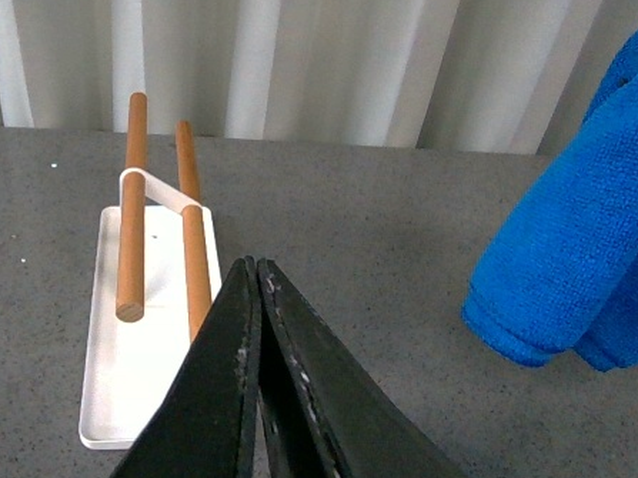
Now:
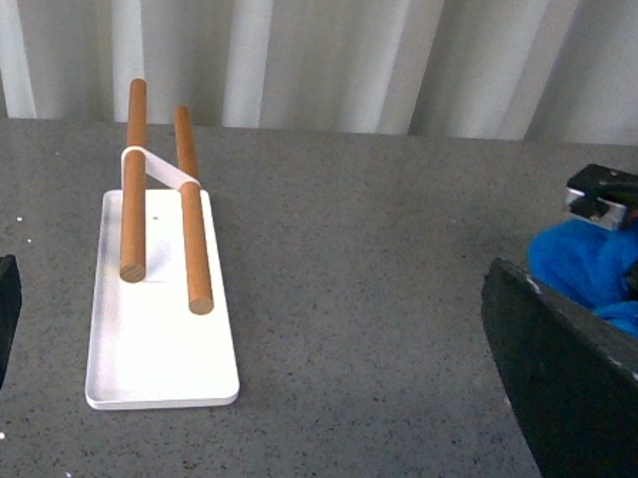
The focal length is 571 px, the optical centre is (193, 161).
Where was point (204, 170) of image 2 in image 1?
[206, 185]
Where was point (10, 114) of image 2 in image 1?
[6, 123]
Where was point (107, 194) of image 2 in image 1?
[105, 211]
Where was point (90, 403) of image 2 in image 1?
[84, 442]
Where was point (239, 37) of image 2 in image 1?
[243, 46]
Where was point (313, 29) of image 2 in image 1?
[320, 38]
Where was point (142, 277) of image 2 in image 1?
[139, 316]
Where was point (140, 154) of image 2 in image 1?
[139, 177]
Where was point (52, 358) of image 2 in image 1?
[44, 391]
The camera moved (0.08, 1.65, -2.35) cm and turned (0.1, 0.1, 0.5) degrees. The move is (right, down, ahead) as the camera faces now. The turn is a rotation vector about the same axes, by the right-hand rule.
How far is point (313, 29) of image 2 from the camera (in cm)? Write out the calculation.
In image 1: (320, 38)
Lens distortion: small
With the camera's turn undone = (320, 38) rotated by (-0.1, -0.1, -0.5) degrees = (318, 38)
Parallax in y = 38 - 29 = 9 px, too small to triangulate
Depth ≈ 68.7 cm
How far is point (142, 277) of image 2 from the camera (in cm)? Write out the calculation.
In image 1: (139, 316)
Lens distortion: small
With the camera's turn undone = (139, 316) rotated by (-0.1, -0.1, -0.5) degrees = (139, 318)
Parallax in y = 318 - 277 = 41 px
Pixels from centre = 318 - 161 = 157 px
Depth = (focal length * move down - pixels from centre * move ahead) / parallax = (571 * 1.65 - 157 * (-2.35)) / 41 = (942.15 - (-368.95)) / 41 = 1311.1 / 41 = 32.0 cm
